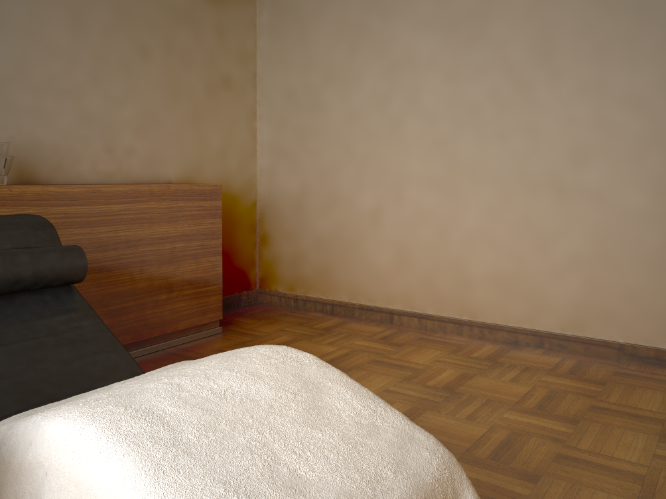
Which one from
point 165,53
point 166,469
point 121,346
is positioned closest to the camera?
point 166,469

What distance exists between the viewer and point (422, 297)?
3668mm

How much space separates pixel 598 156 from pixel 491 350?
1.17 meters

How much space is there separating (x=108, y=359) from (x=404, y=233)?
224cm

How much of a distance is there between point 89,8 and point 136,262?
1.44 metres

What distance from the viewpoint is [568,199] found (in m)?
3.10

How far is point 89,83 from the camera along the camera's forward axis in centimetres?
319

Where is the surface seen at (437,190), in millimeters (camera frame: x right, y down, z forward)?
(633, -358, 3533)

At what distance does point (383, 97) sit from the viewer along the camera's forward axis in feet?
12.1

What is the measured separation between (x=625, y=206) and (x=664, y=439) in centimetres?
123

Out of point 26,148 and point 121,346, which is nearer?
point 121,346

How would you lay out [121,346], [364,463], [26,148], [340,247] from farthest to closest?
1. [340,247]
2. [26,148]
3. [121,346]
4. [364,463]

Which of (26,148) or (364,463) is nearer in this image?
(364,463)

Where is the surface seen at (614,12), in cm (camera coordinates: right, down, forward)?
(142, -120, 287)

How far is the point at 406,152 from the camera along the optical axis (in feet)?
11.9

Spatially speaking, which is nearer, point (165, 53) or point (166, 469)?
point (166, 469)

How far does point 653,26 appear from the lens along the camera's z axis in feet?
9.13

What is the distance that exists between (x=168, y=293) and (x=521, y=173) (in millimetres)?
2052

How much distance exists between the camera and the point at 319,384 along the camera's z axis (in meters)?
1.32

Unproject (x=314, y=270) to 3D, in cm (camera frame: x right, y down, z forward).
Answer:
(-13, 14, 413)

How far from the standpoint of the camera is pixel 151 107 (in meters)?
3.54

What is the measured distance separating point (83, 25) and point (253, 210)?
1733 millimetres

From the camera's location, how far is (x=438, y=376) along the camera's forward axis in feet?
9.25
